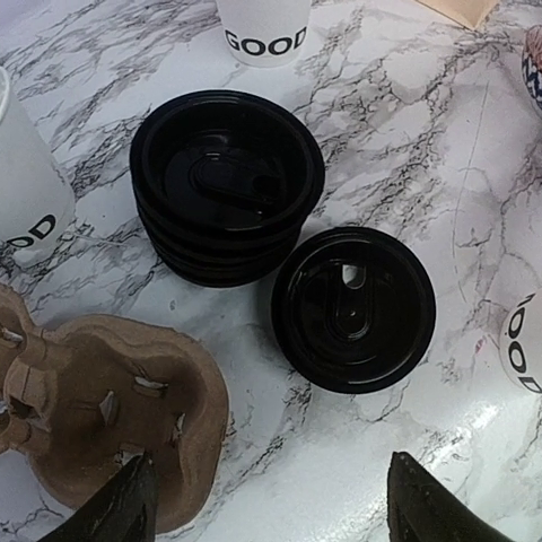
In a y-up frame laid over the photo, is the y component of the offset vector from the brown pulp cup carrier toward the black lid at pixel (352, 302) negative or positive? positive
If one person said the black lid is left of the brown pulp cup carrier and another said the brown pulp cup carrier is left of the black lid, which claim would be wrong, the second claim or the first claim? the first claim
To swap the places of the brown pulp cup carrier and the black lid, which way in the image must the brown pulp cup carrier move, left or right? right
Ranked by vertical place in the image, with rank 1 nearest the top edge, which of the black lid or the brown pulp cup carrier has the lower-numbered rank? the black lid
